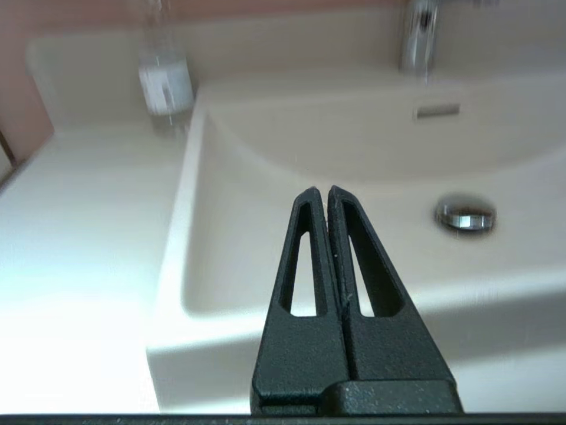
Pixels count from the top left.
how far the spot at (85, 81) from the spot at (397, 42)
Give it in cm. About 45.1 cm apart.
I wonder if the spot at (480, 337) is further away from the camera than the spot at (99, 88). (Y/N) N
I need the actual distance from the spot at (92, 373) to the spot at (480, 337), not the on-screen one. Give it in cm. I get 24.9 cm.
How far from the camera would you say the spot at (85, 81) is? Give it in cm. 54.4 cm.
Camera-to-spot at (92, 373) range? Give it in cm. It's about 25.9 cm away.
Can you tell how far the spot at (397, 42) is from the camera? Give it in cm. The camera is 56.6 cm from the spot at (397, 42).
